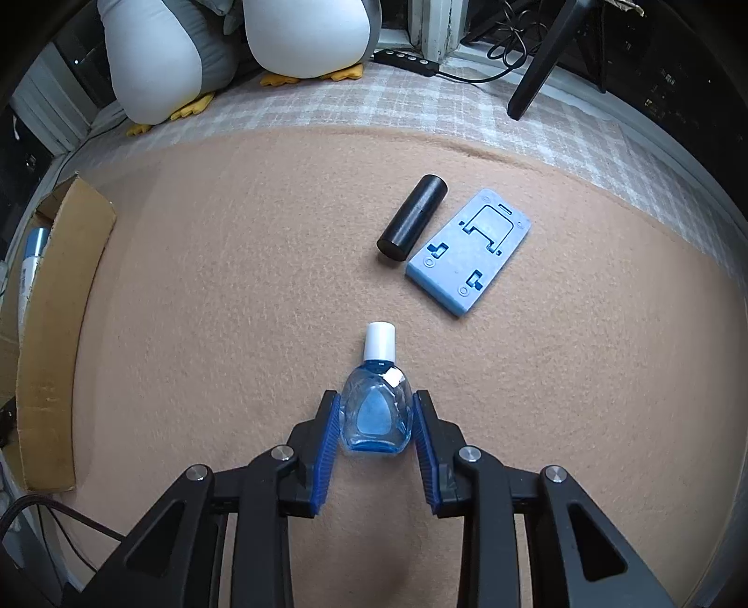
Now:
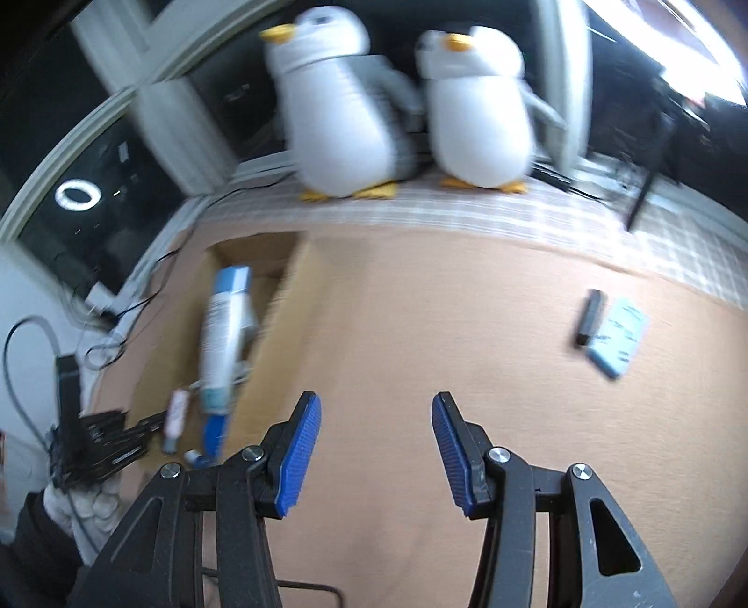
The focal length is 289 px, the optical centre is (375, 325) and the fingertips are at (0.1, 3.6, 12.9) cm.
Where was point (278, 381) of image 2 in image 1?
[58, 348]
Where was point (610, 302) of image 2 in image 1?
[461, 195]
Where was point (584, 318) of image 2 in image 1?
[399, 216]
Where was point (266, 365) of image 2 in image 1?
[34, 334]
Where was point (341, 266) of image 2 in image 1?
[128, 203]
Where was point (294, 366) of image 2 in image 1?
[75, 328]
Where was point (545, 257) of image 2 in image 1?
[363, 142]
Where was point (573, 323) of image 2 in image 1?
[384, 226]
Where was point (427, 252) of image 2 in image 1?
[209, 164]
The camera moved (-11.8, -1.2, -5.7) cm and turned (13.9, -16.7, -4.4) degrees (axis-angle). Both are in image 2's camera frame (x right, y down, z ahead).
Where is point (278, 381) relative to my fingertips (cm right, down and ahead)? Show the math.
Same point in image 1: (58, 348)
Lens distortion: too large to triangulate
Estimated depth ≈ 23.5 cm
Right of the camera ≈ -8.3 cm
Down from the camera ≈ 4.9 cm
From the fingertips = (right, down, depth) - fingertips = (-8.3, 4.9, 23.5) - (0.1, 3.6, 12.9) = (-8.4, 1.3, 10.6) cm
Would the fingertips close on that exact spot? no
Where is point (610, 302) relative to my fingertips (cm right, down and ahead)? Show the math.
Same point in image 1: (461, 195)
Lens distortion: too large to triangulate
Estimated depth ≈ 20.3 cm
Right of the camera ≈ 22.0 cm
Down from the camera ≈ -2.1 cm
From the fingertips = (right, down, depth) - fingertips = (22.0, -2.1, 20.3) - (0.1, 3.6, 12.9) = (21.9, -5.7, 7.4) cm
Would the fingertips close on that exact spot? no
